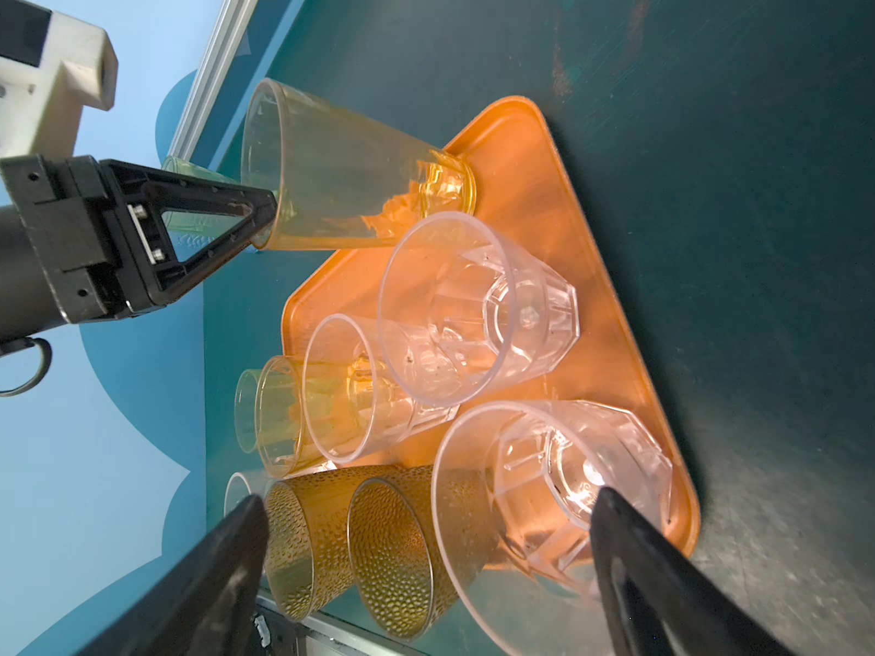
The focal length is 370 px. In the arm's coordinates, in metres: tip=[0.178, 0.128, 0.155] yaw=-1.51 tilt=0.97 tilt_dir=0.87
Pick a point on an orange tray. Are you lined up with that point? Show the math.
Orange tray: at (528, 201)
Going straight down, the gripper lands at: (617, 429)
Gap right in the picture: about -0.045 m
Gap up in the picture: about 0.131 m
Picture right, in the arm's axes = (cos(yaw), sin(yaw)) = (cos(-1.51), sin(-1.51)) = (0.061, -0.998)
Picture up, in the arm's axes = (-sin(yaw), cos(yaw)) = (0.998, 0.061)
Move = gap right * picture right + gap up * picture up = -0.045 * (0.061, -0.998) + 0.131 * (0.998, 0.061) = (0.128, 0.053) m
Goal = tip + move = (0.178, 0.128) + (0.128, 0.053) = (0.306, 0.181) m
Length of the move = sqrt(0.128^2 + 0.053^2) = 0.139 m
Lined up (within 0.02 m)? 0.139 >= 0.02, so no
